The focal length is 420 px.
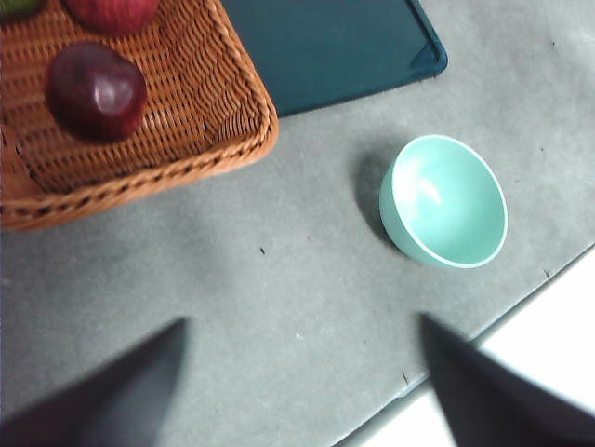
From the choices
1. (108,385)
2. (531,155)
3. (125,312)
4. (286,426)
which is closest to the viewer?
(108,385)

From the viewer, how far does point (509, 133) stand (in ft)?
1.672

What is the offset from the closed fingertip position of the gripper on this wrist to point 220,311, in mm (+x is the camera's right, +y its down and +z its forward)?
(-63, 35, 191)

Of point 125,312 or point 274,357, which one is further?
point 274,357

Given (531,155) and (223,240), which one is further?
(531,155)

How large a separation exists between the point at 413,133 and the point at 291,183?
0.161 meters

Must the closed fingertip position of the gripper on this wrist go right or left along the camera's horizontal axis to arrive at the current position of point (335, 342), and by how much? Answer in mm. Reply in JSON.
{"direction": "right", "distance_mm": 24}

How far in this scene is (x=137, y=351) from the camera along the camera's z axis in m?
0.098

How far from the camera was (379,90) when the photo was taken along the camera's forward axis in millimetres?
444

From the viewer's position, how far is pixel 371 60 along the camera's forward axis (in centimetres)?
44.9

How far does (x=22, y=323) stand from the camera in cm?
26.4

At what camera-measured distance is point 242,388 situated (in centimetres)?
30.4

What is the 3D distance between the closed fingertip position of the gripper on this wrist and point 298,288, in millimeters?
222

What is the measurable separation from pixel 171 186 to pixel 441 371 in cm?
21.3

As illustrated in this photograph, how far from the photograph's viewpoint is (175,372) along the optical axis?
0.354ft

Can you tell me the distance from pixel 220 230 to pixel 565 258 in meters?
0.394

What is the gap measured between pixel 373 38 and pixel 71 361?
0.412 metres

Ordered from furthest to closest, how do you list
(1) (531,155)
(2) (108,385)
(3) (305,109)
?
(1) (531,155), (3) (305,109), (2) (108,385)

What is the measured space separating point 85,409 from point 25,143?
273mm

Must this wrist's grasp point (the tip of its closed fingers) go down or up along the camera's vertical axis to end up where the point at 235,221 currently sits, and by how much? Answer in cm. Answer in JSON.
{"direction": "up", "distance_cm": 3.2}

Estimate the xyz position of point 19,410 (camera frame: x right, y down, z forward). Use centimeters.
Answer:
(-16.9, 11.1, 25.1)

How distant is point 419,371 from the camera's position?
0.366 metres

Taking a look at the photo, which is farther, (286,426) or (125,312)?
(286,426)

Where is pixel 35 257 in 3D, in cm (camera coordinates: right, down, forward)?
(-17.6, 2.2, 27.8)

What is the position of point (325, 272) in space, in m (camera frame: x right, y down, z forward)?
(0.018, 0.041, 0.358)

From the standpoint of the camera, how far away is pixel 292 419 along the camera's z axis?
31.2cm

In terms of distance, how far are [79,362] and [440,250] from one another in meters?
0.304
